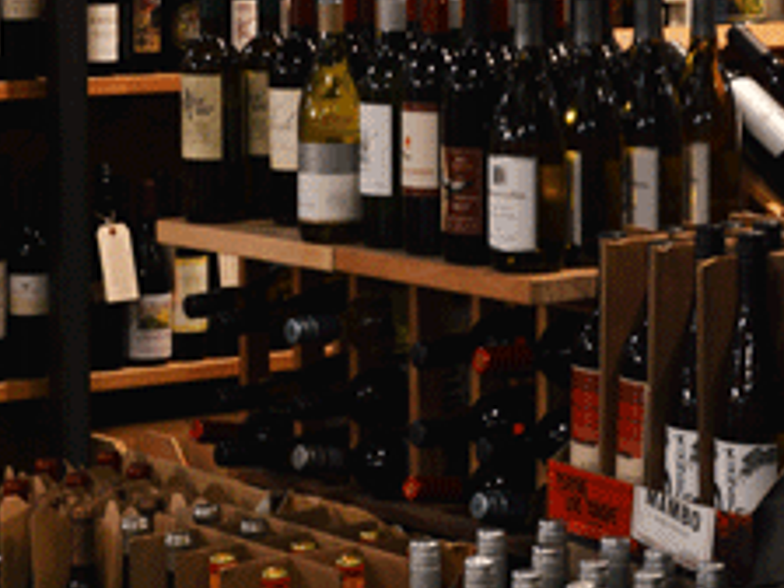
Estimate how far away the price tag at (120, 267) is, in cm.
415.6
